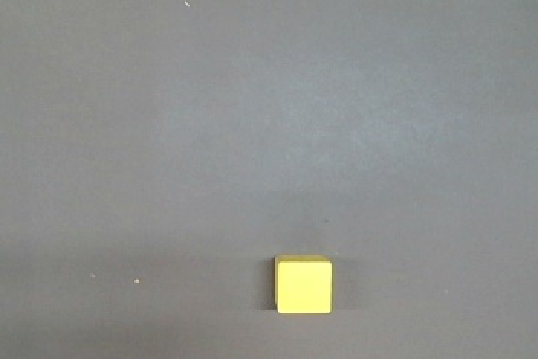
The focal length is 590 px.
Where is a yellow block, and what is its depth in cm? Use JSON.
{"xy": [303, 277], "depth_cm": 55.0}
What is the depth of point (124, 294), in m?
0.604
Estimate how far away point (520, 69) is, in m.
0.578
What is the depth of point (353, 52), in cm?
57.6
